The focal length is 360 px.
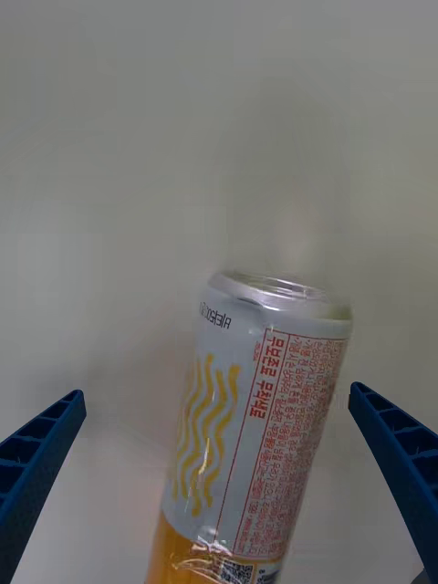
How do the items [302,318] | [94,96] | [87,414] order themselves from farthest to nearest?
[87,414]
[94,96]
[302,318]

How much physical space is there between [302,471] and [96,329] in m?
0.092

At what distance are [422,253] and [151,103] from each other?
13.4 cm

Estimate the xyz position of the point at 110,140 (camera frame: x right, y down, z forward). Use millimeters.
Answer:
(-39, -56, 130)

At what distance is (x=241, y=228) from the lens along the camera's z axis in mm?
146

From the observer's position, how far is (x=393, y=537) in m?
0.201

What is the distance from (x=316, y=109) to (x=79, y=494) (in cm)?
19.2

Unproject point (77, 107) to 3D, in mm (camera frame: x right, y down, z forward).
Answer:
(-50, -66, 126)

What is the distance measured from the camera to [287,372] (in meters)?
0.106

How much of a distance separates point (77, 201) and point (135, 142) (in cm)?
3.1

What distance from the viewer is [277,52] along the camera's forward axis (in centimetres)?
13.5

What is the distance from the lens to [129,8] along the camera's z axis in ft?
0.401

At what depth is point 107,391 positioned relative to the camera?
0.150 meters

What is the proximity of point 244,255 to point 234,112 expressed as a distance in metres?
0.055

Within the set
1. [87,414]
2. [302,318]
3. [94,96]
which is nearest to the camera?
[302,318]

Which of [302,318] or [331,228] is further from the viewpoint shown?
[331,228]

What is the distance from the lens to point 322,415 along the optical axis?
118 mm

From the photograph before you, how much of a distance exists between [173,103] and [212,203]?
0.039 meters

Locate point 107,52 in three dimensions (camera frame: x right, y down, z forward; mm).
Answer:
(-39, -84, 124)

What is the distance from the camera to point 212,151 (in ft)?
0.452

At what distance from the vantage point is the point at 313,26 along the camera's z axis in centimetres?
13.5

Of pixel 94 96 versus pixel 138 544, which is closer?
pixel 94 96

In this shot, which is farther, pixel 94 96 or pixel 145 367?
pixel 145 367
